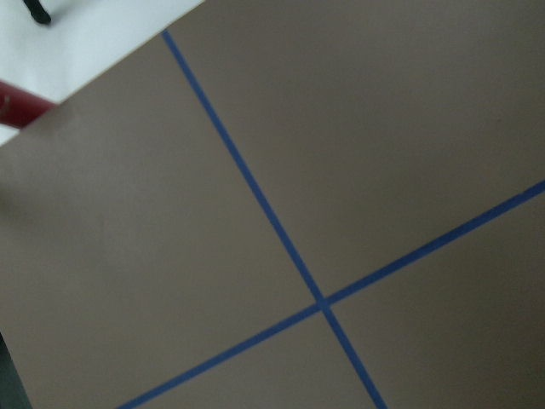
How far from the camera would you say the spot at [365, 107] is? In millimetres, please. 414
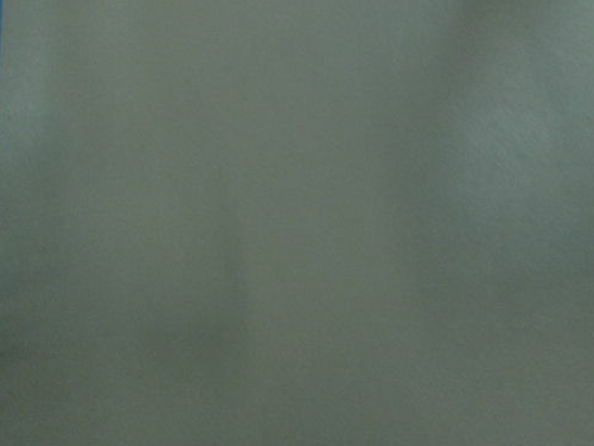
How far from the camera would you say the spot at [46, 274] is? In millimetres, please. 315
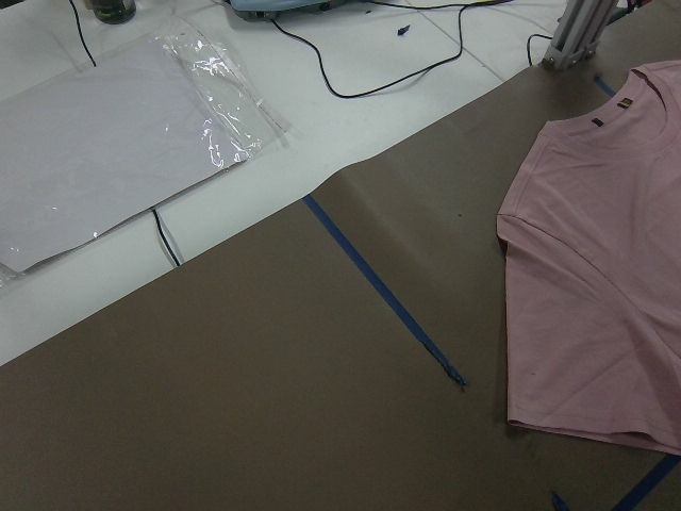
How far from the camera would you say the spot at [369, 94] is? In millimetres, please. 759
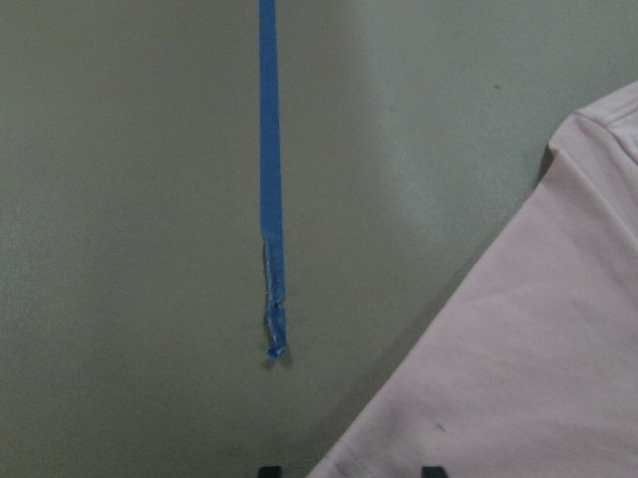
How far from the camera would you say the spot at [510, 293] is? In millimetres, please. 190
